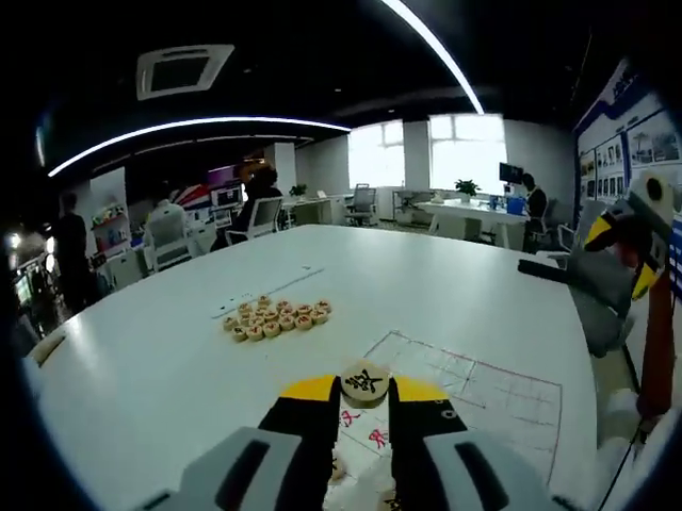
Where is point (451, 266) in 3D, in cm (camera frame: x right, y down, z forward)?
(23.1, -2.2, 51.9)

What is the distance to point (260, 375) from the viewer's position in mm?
232

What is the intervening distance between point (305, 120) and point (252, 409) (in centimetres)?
522.9

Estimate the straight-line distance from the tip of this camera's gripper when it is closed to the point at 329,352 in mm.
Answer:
157

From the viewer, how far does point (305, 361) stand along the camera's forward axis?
0.842ft

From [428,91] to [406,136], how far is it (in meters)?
1.462

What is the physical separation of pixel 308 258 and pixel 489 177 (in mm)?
4397

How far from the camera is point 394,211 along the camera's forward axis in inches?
190.95

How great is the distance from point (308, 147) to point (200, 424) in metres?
7.344

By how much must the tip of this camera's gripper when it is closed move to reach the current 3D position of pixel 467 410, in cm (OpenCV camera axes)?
(10.9, 7.9, 4.6)

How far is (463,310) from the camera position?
0.337 meters

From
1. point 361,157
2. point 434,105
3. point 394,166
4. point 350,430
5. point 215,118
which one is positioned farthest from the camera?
point 361,157

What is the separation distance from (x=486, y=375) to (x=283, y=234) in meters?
0.963

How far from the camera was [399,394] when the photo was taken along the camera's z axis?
0.087 metres

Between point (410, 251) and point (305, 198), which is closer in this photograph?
point (410, 251)

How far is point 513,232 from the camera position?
2.290m

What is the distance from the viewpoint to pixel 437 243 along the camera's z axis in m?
0.716

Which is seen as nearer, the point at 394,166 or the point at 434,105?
the point at 434,105

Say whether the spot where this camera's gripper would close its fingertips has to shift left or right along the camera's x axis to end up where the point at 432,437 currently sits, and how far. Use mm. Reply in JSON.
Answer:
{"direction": "right", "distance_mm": 27}

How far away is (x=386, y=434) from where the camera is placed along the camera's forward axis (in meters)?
0.161

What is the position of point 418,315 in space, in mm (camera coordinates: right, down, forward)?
(95, 62, 337)

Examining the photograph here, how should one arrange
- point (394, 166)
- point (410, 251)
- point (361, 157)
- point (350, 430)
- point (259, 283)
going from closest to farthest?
1. point (350, 430)
2. point (259, 283)
3. point (410, 251)
4. point (394, 166)
5. point (361, 157)

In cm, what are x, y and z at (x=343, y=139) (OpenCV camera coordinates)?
(-35.2, -365.9, 529.5)

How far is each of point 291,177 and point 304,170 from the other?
786mm

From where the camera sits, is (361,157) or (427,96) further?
(361,157)

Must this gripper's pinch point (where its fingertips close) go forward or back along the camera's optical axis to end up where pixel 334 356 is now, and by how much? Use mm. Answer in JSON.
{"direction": "forward", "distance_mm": 141}

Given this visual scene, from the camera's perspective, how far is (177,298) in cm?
42.8
